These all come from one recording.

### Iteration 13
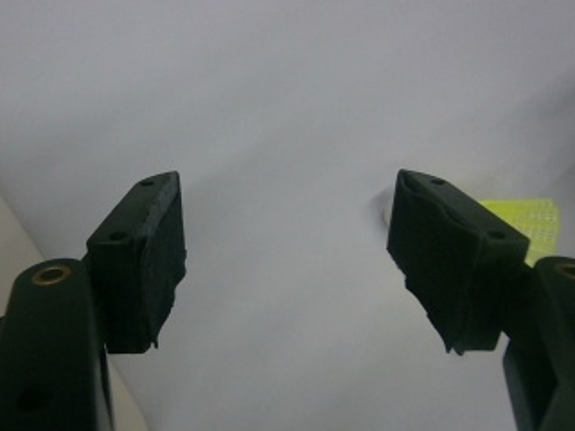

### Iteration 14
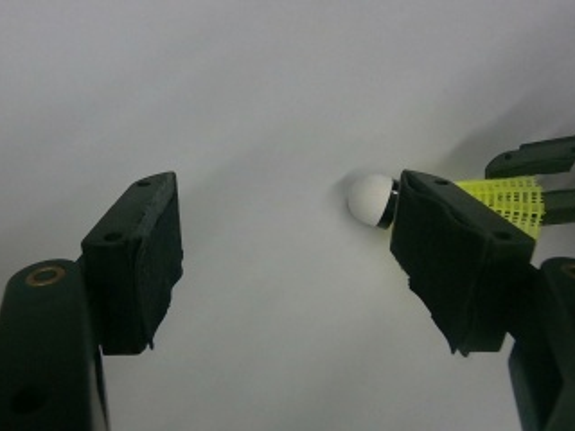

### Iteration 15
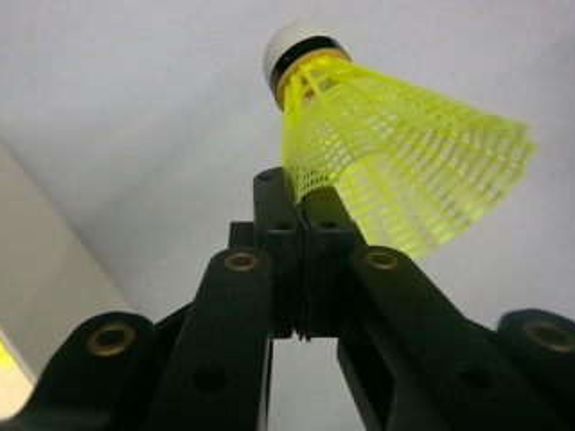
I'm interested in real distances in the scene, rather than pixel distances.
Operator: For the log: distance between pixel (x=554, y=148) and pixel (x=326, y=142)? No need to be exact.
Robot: Roughly 26 centimeters in a straight line.
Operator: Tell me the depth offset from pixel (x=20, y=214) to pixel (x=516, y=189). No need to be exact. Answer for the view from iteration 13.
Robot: Around 7 centimeters deeper.
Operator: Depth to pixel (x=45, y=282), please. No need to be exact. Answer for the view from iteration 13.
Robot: About 7 centimeters from the camera.
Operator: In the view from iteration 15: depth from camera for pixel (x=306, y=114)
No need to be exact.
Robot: It's roughly 11 centimeters from the lens.
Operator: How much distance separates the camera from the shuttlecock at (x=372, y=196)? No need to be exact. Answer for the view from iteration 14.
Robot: Roughly 20 centimeters.
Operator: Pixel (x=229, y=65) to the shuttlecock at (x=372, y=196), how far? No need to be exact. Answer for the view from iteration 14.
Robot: 11 centimeters or so.
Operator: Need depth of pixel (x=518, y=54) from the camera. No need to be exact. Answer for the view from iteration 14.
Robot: Somewhere near 26 centimeters.
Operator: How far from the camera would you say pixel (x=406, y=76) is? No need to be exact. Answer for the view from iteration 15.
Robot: Looks like 28 centimeters.
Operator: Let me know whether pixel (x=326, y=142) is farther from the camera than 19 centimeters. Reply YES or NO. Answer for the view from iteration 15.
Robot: NO
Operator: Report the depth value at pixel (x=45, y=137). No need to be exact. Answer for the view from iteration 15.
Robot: I'd estimate 23 centimeters.
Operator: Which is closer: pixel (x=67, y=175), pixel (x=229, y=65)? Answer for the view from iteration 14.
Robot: That would be pixel (x=67, y=175).
